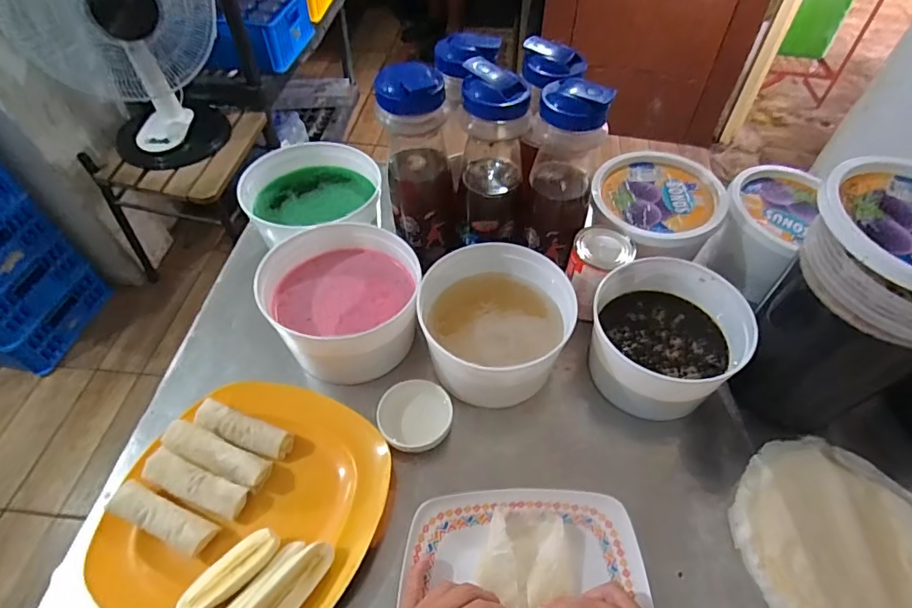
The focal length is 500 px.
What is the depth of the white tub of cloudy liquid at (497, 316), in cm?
57.8
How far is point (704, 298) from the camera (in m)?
0.527
